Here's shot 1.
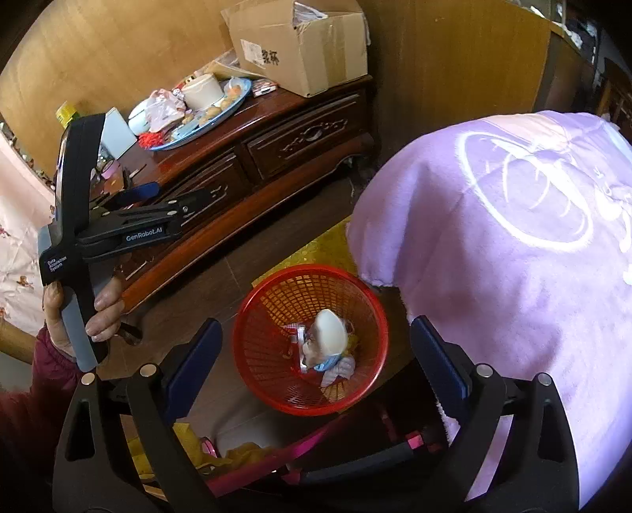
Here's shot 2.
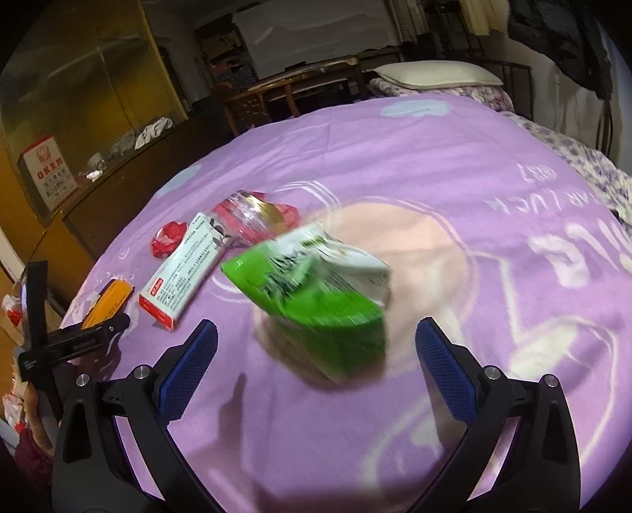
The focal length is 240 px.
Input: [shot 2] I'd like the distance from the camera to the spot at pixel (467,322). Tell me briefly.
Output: The depth of the spot at pixel (467,322) is 10.9 centimetres.
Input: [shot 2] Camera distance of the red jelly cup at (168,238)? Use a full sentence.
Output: From the lens, the red jelly cup at (168,238) is about 23.0 centimetres away.
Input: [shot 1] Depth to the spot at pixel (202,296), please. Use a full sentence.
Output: The range from the camera to the spot at pixel (202,296) is 74.7 centimetres.
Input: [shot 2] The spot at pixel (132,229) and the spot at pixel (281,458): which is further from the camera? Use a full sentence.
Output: Of the two, the spot at pixel (132,229) and the spot at pixel (281,458), the farther is the spot at pixel (132,229).
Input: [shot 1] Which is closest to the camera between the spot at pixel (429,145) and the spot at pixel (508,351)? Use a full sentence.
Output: Looking at the spot at pixel (429,145) and the spot at pixel (508,351), the camera sits closer to the spot at pixel (508,351).
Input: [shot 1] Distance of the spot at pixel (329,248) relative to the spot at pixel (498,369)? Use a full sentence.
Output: The spot at pixel (498,369) and the spot at pixel (329,248) sit about 46.1 centimetres from each other.
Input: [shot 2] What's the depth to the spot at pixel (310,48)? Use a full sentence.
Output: The distance from the camera to the spot at pixel (310,48) is 226.4 centimetres.
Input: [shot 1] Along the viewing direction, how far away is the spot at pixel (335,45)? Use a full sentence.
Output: The scene depth at the spot at pixel (335,45) is 36.7 centimetres.
